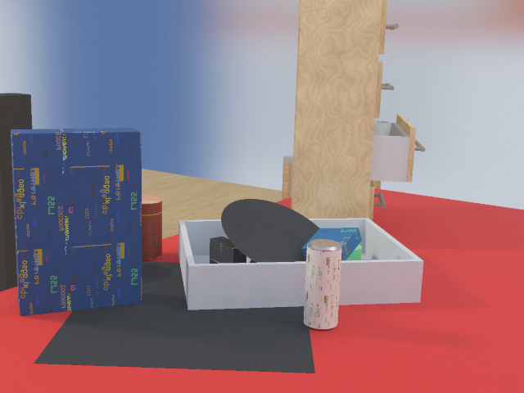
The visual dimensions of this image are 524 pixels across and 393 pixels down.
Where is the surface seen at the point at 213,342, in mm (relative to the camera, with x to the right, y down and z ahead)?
(-71, 213, 1017)

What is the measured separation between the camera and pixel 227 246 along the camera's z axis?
123.7 centimetres

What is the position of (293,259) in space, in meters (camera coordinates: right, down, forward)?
(0.057, 0.113, 1.262)

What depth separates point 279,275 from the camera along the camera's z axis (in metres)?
1.152

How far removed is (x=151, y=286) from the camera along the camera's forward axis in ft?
4.068

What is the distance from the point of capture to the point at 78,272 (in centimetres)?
110.9

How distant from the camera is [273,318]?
3.651 feet

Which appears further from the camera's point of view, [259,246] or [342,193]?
[342,193]

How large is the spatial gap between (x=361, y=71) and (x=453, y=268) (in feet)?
1.456

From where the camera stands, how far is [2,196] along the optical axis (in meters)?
3.187

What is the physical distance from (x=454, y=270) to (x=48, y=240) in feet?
2.568

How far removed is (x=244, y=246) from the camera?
4.017ft

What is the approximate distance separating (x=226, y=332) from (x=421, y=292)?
1.306 feet

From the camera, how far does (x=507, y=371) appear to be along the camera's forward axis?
0.957 meters

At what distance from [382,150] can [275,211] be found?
30.0cm

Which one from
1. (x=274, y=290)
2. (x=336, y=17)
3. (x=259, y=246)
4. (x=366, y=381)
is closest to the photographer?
(x=366, y=381)

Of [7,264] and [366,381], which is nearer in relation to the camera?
[366,381]
